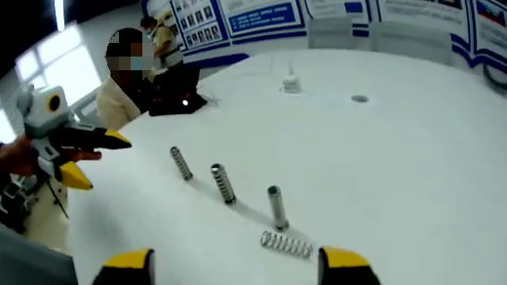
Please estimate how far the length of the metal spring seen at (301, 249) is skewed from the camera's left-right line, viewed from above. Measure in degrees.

26

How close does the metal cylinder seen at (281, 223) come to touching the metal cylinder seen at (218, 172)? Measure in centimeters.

6.6

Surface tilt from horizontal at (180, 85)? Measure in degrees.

58

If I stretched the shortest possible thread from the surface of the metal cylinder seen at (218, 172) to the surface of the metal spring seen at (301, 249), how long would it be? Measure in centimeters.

6.3

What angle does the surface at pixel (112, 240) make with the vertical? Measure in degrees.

90

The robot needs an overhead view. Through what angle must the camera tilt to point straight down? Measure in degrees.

58

